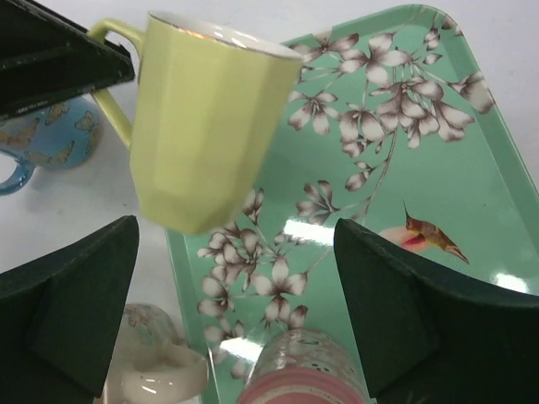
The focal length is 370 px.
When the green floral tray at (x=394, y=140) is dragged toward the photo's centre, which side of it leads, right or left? Left
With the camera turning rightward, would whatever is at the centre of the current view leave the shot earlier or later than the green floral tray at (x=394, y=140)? Earlier
